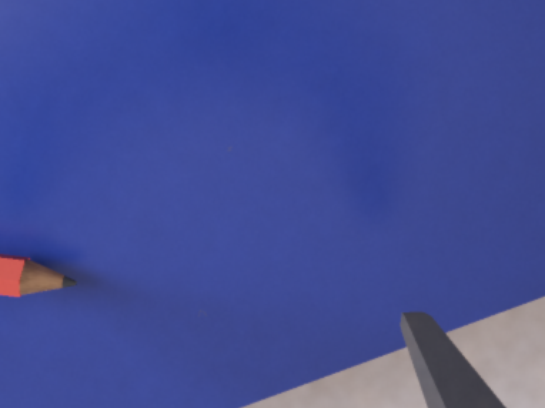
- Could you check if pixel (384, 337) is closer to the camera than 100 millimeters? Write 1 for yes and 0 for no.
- 0
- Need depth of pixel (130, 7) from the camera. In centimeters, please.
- 12.2 centimeters
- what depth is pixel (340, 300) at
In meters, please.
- 0.169 meters
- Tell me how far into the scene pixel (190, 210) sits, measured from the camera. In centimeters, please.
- 15.0 centimeters
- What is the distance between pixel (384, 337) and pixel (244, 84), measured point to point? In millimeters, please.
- 86 millimeters
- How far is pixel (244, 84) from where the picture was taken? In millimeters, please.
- 133 millimeters
